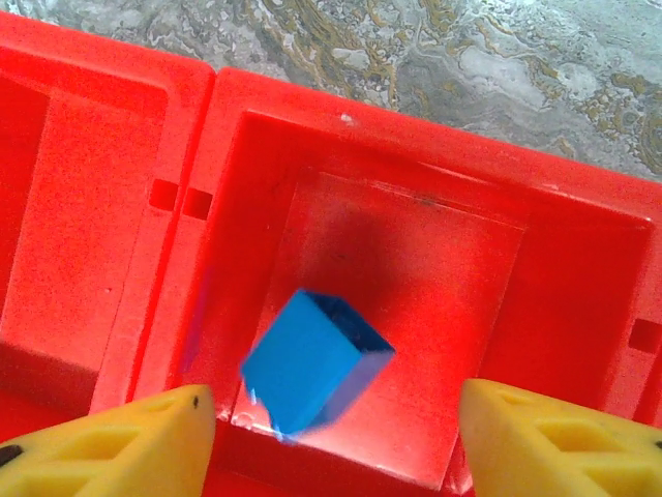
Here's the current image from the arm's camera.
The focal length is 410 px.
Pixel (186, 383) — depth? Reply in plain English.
The camera is 4.5 in from pixel (186, 383).
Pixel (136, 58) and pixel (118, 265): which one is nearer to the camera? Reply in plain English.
The nearer one is pixel (136, 58).
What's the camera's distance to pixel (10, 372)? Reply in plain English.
Estimated at 7.6 in.
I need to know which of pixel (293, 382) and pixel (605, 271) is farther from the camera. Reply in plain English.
It's pixel (293, 382).
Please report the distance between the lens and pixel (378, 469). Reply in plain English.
I'd estimate 7.0 in.
